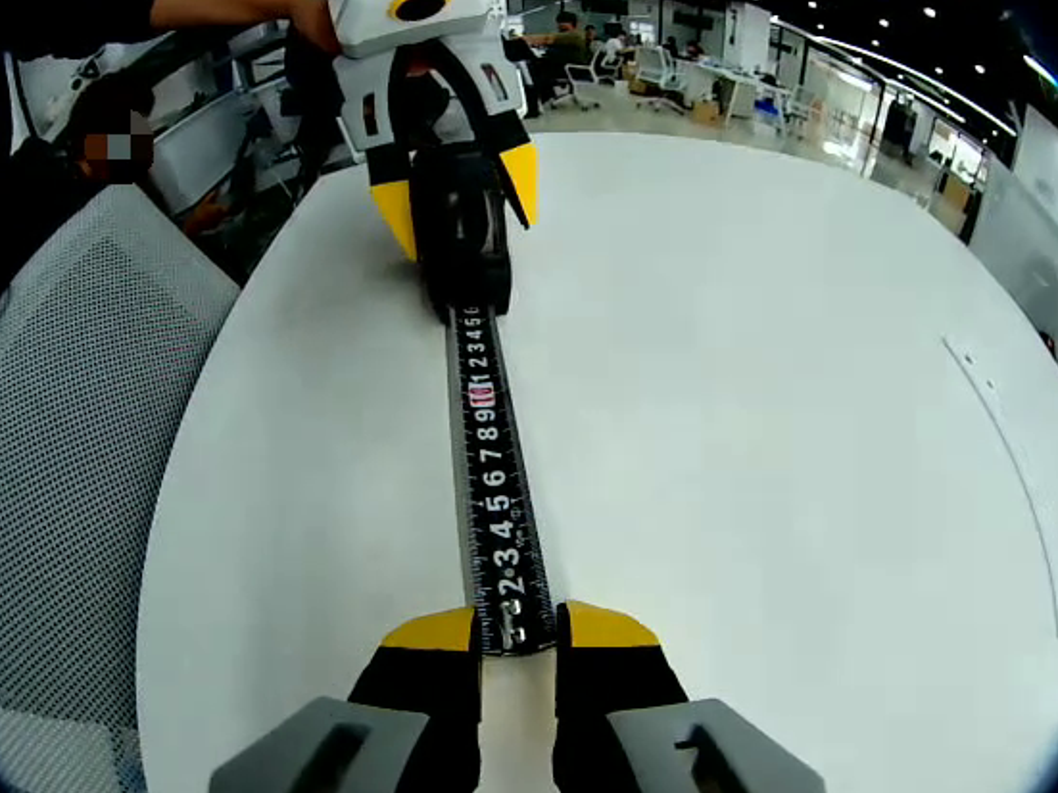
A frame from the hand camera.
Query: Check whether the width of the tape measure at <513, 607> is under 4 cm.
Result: yes
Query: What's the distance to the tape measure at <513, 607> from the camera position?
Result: 11.3 cm
